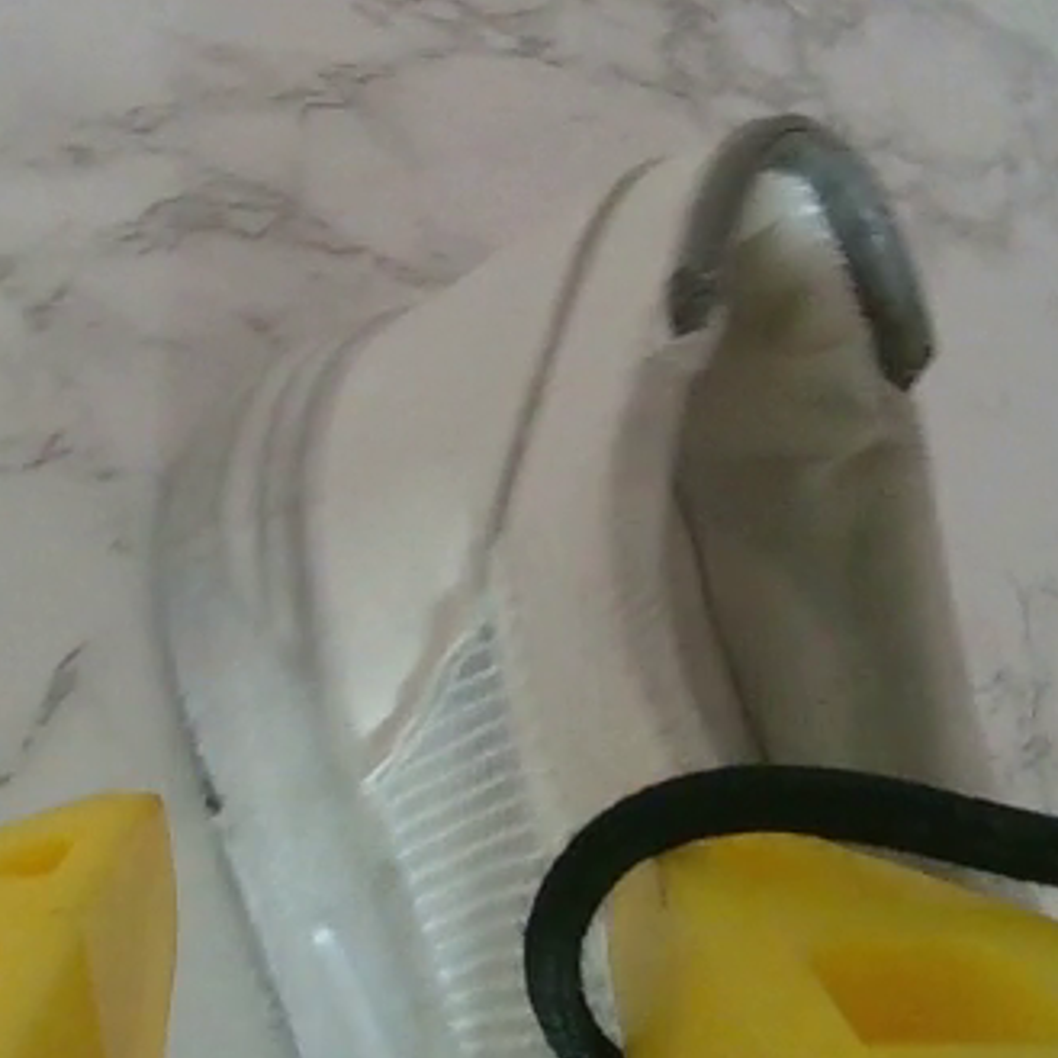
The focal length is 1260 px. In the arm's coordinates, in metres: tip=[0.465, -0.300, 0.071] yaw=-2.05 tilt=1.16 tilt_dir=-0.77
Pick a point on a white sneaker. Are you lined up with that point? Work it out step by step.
White sneaker: at (570, 535)
Going straight down, the gripper lands at: (97, 968)
Error right in the image ≈ 0.012 m
Error up in the image ≈ 0.027 m
Image right, in the arm's axes = (cos(yaw), sin(yaw)) = (cos(-2.05), sin(-2.05)) = (-0.461, -0.887)
Image up, in the arm's axes = (-sin(yaw), cos(yaw)) = (0.887, -0.461)
Move = error right × image right + error up × image up = 0.012 × (-0.461, -0.887) + 0.027 × (0.887, -0.461) = (0.018, -0.023) m
New position = tip + move = (0.465, -0.300) + (0.018, -0.023) = (0.483, -0.323) m
Length of the move = √(0.018² + (-0.023)²) = 0.029 m
Lined up (within 0.02 m)? 0.029 ≥ 0.02, so no
